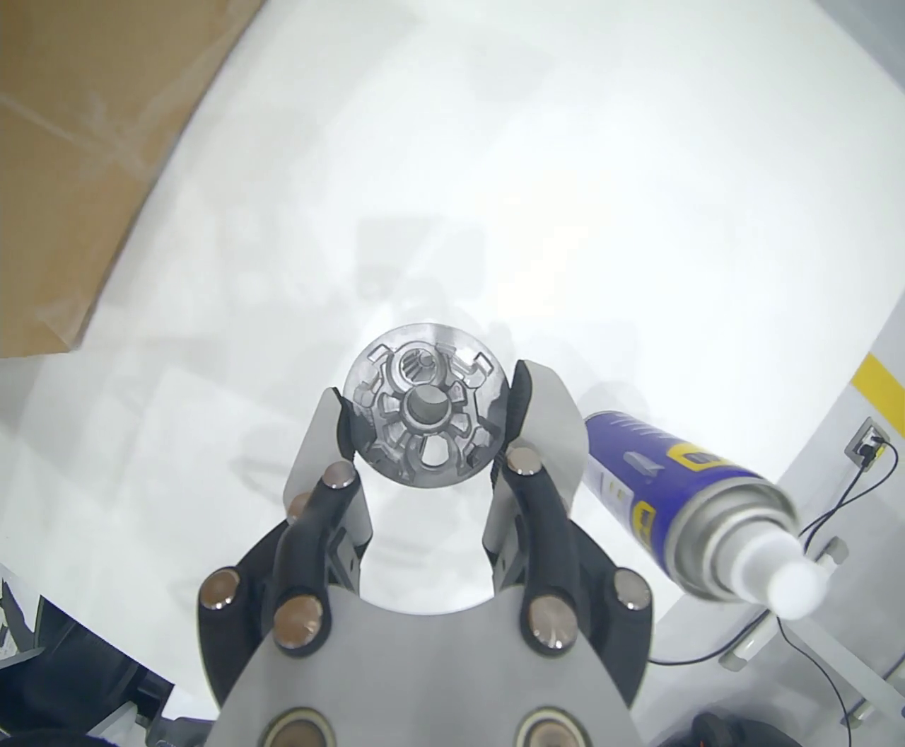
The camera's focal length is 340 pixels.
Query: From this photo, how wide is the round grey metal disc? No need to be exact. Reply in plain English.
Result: The real-world width of the round grey metal disc is close to 53 mm.
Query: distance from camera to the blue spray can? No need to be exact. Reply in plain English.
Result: The blue spray can lies at roughly 117 mm from the camera.
